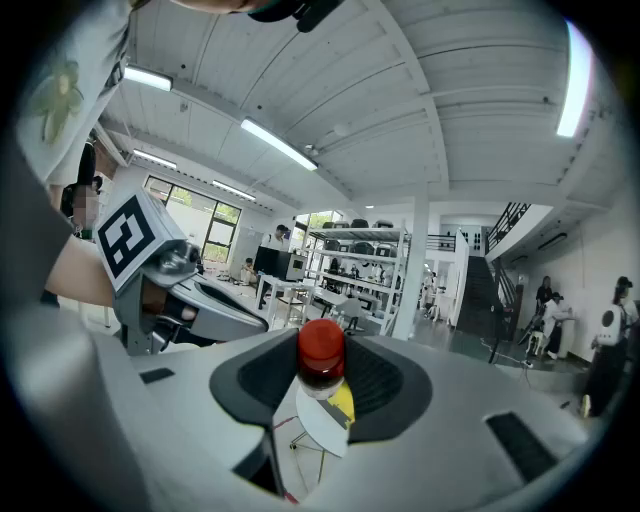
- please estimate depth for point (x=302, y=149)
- Somewhere near 2.15m.
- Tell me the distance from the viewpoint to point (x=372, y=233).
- I'd say 2.39m.
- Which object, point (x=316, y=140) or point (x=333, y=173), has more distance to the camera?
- Point (x=333, y=173) lies farther out.
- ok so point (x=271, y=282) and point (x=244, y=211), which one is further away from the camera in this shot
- It's point (x=244, y=211).
